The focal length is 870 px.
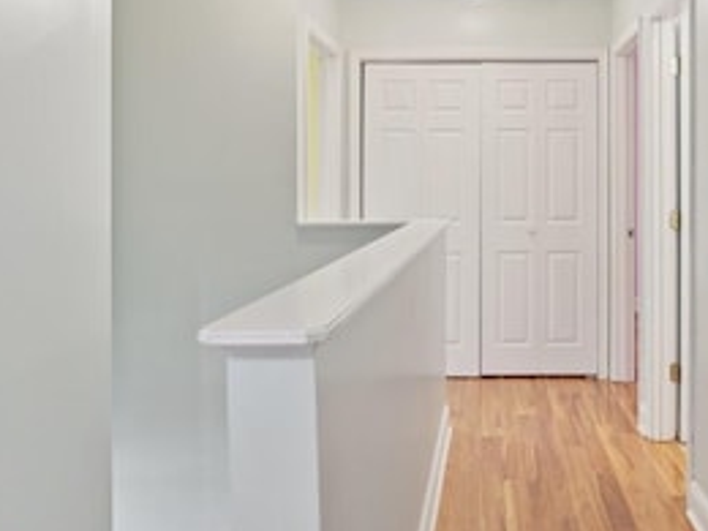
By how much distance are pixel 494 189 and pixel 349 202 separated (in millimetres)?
917

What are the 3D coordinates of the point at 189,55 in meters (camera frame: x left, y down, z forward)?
(0.79, -1.05, 4.53)

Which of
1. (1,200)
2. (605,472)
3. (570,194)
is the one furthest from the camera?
(570,194)

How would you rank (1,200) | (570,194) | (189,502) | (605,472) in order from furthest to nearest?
(570,194), (189,502), (605,472), (1,200)

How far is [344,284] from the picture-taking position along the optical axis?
172cm

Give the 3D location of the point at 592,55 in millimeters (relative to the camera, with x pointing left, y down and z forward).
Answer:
(-1490, -1310, 5234)

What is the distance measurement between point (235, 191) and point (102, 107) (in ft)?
4.50

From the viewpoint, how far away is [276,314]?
1.35m

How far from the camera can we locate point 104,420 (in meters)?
3.27

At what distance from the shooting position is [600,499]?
3.35 meters

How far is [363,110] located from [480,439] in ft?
7.71

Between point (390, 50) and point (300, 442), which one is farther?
point (390, 50)

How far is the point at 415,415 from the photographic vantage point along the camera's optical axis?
2.79 meters

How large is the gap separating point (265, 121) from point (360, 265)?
8.34ft

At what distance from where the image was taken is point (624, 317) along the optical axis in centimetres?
521

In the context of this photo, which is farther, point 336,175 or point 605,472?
point 336,175

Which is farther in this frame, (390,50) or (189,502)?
(390,50)

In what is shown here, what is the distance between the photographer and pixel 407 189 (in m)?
5.57

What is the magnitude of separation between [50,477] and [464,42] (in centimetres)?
360

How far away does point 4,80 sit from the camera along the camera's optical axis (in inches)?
104

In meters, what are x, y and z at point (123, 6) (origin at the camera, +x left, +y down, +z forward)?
(1.11, -1.30, 4.56)

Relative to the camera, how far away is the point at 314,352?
123 centimetres

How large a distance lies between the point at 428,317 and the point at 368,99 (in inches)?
96.8
